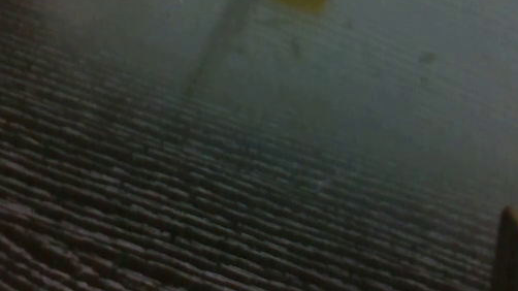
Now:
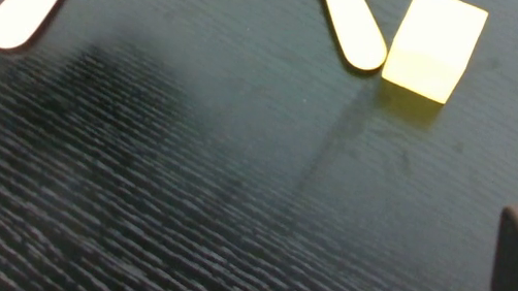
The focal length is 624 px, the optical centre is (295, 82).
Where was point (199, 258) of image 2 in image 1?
[90, 183]
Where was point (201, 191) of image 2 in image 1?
[81, 115]
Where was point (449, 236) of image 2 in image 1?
[347, 115]
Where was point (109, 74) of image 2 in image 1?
out of view
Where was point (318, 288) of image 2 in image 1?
[220, 190]
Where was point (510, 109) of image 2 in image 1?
out of view
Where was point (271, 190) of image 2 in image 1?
[158, 101]
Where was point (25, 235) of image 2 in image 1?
out of view
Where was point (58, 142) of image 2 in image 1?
out of view
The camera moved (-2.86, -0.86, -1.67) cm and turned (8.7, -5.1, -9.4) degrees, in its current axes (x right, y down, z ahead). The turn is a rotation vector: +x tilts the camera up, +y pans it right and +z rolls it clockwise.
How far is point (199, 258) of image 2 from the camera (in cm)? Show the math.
In image 1: (90, 183)
Lens distortion: small
Without the rotation = (90, 183) rotated by (-8.7, 5.1, 9.4) degrees = (123, 248)
Disparity in x = 123 − 199 = -76 px
Pixels from centre = 123 − 295 = -172 px
Depth = (focal length × move right − pixels from centre × move ahead) / disparity = (624 × (-2.86) − (-172) × (-1.67)) / (-76) = (-1784.64 − 287.24) / (-76) = -2071.88 / (-76) = 27.3 cm
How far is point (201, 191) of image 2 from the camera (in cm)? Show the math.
In image 1: (81, 115)
Lens distortion: small
Without the rotation = (81, 115) rotated by (-8.7, 5.1, 9.4) degrees = (128, 178)
Disparity in x = 128 − 201 = -73 px
Pixels from centre = 128 − 295 = -167 px
Depth = (focal length × move right − pixels from centre × move ahead) / disparity = (624 × (-2.86) − (-167) × (-1.67)) / (-73) = (-1784.64 − 278.89) / (-73) = -2063.53 / (-73) = 28.3 cm
